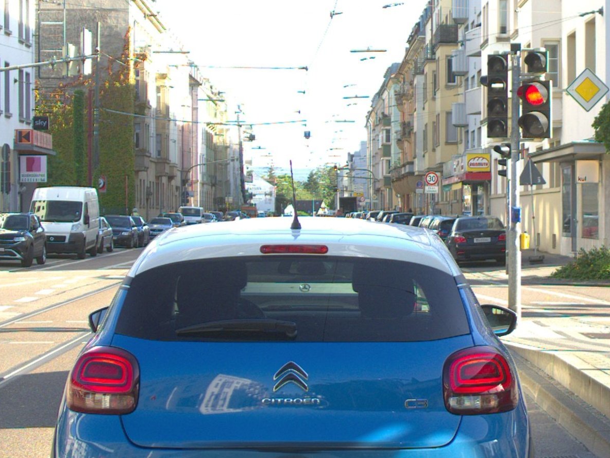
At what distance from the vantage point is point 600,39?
51.6 metres

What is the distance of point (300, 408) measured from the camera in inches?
230

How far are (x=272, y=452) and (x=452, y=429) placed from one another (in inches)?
23.7

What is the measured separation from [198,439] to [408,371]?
2.41ft

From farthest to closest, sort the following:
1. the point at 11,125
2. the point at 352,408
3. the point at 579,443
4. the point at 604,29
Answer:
the point at 11,125
the point at 604,29
the point at 579,443
the point at 352,408

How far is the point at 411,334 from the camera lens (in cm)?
602

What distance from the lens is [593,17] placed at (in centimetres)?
5319

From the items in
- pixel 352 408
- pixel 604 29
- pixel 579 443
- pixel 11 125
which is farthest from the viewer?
pixel 11 125

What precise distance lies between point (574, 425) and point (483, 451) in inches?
268

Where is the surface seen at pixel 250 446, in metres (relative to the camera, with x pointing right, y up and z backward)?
(-0.18, -0.71, -5.84)

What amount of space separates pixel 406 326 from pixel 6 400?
29.3 ft

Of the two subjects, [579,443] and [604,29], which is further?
[604,29]

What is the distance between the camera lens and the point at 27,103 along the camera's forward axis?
70524 mm

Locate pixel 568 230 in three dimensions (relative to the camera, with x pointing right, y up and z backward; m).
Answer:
(8.83, -0.07, -58.95)

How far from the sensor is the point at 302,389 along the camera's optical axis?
231 inches

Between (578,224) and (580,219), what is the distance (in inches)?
6.4

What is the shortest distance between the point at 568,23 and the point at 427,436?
170 ft

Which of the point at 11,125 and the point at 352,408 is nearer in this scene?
the point at 352,408

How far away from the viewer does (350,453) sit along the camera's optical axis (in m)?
5.83

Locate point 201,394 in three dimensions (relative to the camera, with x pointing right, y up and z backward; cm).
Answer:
(-34, -55, -590)

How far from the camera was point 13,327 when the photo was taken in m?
23.6

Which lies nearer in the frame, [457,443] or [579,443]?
[457,443]

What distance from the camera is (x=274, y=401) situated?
587cm
